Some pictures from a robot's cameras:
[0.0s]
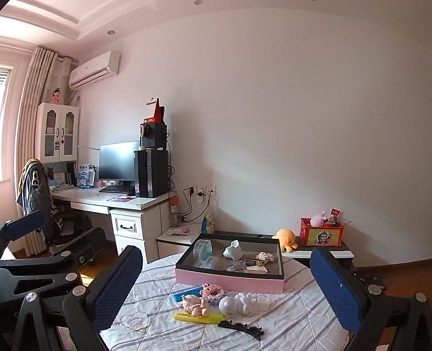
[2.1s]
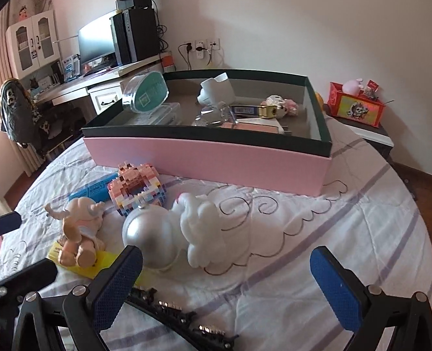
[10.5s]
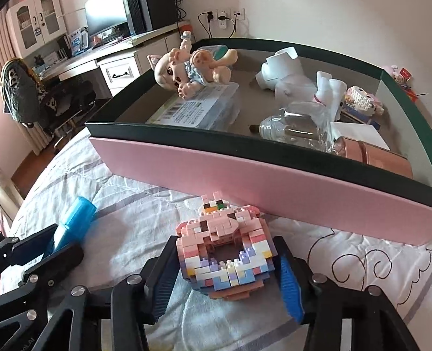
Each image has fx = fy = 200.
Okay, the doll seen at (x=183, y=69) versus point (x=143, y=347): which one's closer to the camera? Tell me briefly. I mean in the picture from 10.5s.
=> Point (x=143, y=347).
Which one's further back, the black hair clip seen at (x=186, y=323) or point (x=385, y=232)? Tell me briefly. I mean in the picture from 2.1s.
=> Point (x=385, y=232).
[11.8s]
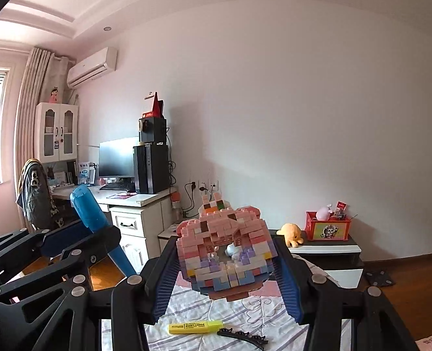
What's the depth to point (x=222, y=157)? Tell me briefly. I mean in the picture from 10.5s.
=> About 10 cm from the camera.
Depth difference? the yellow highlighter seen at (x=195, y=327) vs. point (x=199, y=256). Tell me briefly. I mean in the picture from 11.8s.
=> Close to 19 cm.
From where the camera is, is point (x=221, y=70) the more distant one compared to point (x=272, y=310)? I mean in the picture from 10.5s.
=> yes
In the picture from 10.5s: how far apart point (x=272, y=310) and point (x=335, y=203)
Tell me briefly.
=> They're about 7 cm apart.
